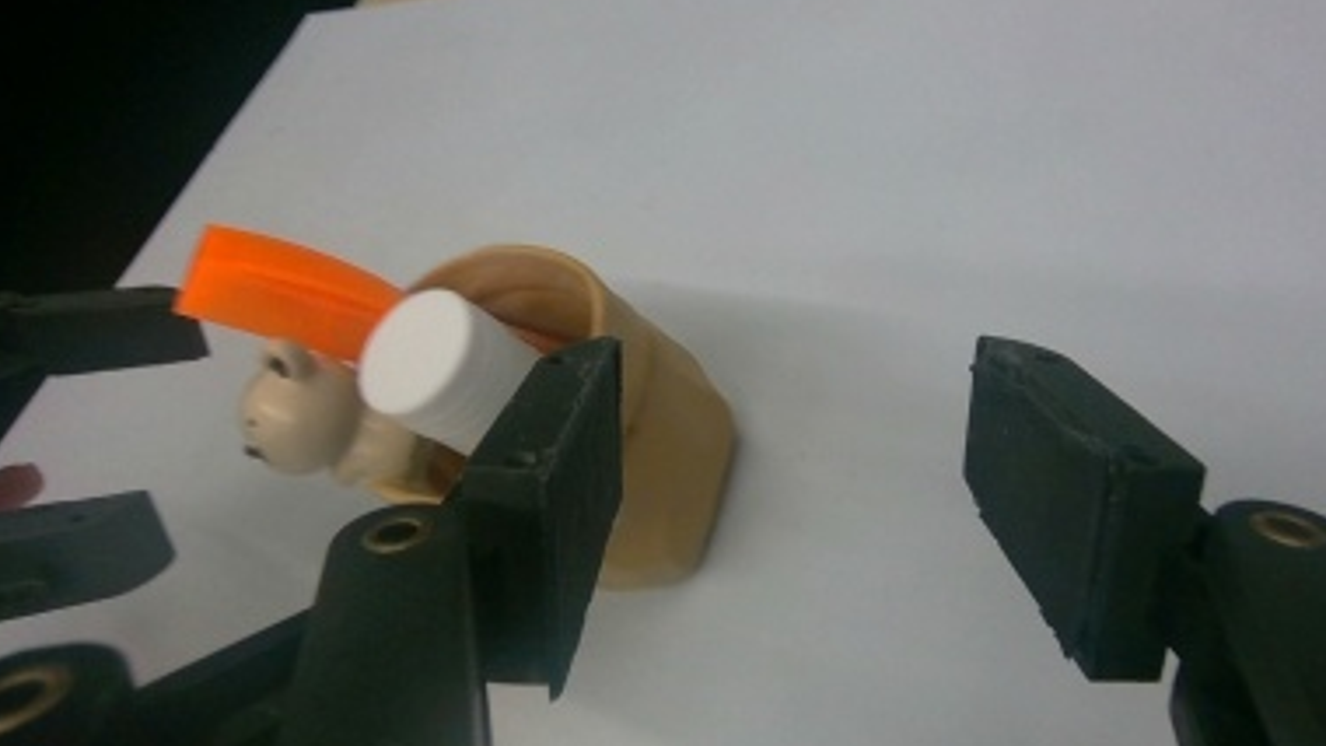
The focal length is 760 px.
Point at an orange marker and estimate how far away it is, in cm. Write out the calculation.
Position in the image: (271, 288)
Endpoints: (279, 334), (304, 247)
Size in pixels = sqrt((304 - 279)**2 + (334 - 247)**2) = 91 px
Real size ~ 1.9 cm
Distance = focal length * real size / size in pixels = 760 * 1.9 / 91 = 15.9 cm
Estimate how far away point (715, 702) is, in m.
0.189
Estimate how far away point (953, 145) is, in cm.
23.7
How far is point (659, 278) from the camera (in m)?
0.266
